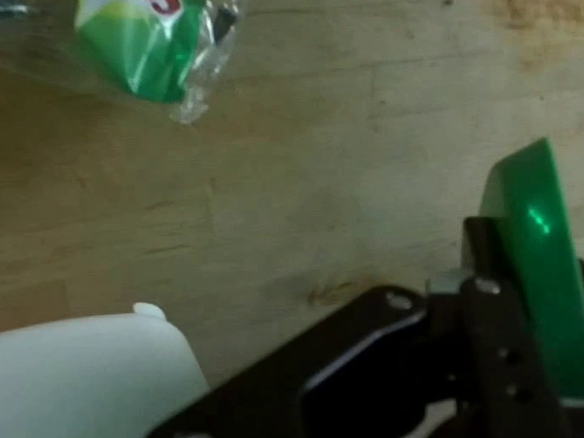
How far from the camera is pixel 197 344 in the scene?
0.936ft

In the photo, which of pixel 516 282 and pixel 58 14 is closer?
pixel 516 282

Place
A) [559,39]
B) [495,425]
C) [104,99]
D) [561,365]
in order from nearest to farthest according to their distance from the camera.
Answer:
[495,425], [561,365], [104,99], [559,39]

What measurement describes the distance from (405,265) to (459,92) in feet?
0.292

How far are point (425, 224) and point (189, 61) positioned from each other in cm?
14.6

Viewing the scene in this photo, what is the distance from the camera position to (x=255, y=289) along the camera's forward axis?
11.00 inches

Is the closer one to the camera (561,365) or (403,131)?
(561,365)

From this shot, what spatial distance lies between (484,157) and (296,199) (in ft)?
0.301

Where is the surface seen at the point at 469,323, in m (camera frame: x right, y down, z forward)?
(0.031, 0.018, 0.106)

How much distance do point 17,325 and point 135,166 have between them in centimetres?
7.6

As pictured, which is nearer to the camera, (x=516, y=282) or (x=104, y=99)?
(x=516, y=282)

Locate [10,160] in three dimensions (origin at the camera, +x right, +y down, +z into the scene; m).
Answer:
(-0.091, -0.019, 0.220)

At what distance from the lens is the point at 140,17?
18.4cm

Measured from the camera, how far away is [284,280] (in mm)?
282

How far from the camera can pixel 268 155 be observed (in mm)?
248

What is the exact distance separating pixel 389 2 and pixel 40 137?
12.9 centimetres

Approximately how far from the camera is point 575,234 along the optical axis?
0.330 metres

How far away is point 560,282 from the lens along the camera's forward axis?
12.0cm

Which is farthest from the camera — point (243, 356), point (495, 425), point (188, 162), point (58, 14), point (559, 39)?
point (243, 356)

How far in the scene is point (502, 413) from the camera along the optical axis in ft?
0.268

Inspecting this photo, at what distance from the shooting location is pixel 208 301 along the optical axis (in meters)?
0.275

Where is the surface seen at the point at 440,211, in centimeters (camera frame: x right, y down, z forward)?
(7.0, -0.4, 29.0)
